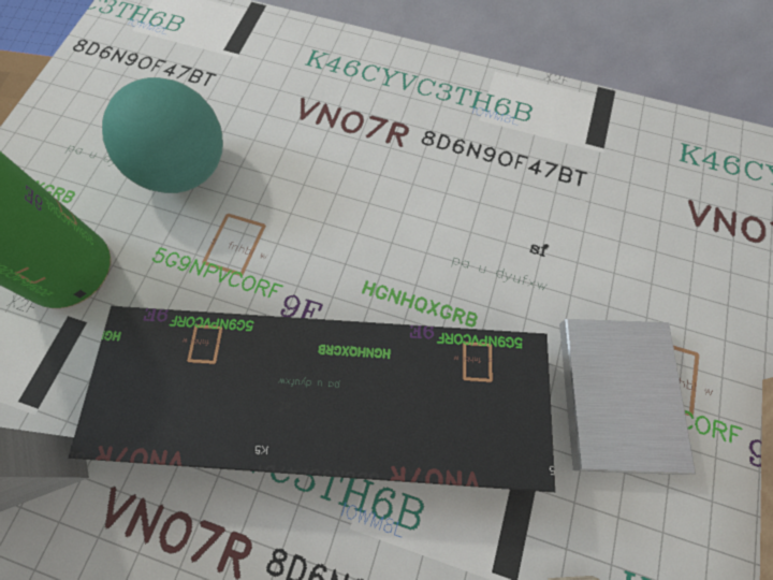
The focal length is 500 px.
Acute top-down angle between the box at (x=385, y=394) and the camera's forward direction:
87 degrees
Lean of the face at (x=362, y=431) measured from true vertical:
90 degrees
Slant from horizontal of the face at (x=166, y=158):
63 degrees
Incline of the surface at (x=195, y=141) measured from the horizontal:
64 degrees
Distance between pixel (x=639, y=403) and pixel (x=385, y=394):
137 millimetres
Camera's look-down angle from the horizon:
69 degrees
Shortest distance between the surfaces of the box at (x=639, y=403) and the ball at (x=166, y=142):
227 millimetres
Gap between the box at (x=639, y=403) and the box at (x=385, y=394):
17 millimetres
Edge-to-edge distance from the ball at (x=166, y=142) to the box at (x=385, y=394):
74 millimetres
